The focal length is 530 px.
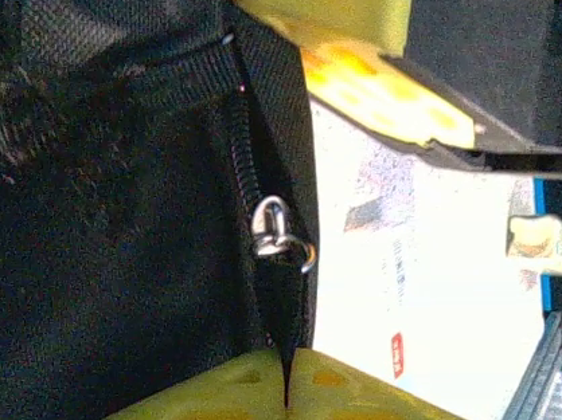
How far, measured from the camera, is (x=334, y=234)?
257mm

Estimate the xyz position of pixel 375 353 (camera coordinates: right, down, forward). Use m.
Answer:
(0.048, 0.073, 0.268)

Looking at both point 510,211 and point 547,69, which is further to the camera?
point 510,211

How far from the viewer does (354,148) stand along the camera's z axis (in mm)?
270

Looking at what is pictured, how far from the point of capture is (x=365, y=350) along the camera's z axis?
26.5cm

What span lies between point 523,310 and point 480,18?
486 millimetres

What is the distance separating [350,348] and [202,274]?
160 mm

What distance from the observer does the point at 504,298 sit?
46.8cm

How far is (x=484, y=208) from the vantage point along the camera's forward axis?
0.425 m

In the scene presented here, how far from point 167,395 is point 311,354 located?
2.5 cm

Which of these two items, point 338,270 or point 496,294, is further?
point 496,294

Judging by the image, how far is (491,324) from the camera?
442mm

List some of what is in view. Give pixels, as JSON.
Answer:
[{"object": "metal pull ring", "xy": [283, 228]}]

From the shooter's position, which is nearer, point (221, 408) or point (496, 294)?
point (221, 408)

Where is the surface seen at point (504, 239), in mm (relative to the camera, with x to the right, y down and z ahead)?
(199, 26, 467)

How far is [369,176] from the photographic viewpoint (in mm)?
281

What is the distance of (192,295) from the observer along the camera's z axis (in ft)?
0.377
